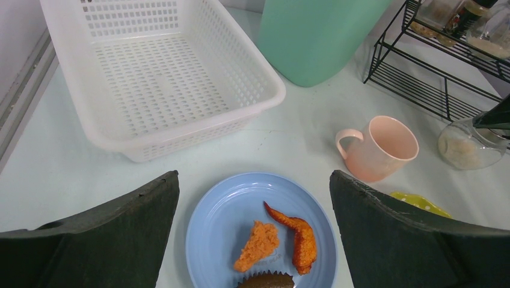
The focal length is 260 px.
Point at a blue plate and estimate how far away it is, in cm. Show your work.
Position in the image: (229, 208)
Opposite edges: (187, 230), (332, 230)
Size in pixels = 332 − 187 = 145 px
True size ≈ 19.5 cm
Distance = focal length × true size ÷ size in pixels = 260 × 19.5 ÷ 145 = 35.0 cm
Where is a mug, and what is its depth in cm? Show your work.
Position in the image: (377, 154)
Opposite edges: (345, 163), (410, 130)
Size in pixels = √((410 − 345)² + (163 − 130)²) = 73 px
True size ≈ 11.6 cm
Distance = focal length × true size ÷ size in pixels = 260 × 11.6 ÷ 73 = 41.3 cm
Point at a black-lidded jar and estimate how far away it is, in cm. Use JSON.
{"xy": [459, 21], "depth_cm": 48.0}
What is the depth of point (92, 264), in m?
0.071
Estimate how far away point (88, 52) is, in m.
0.454
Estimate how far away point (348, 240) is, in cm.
12.1
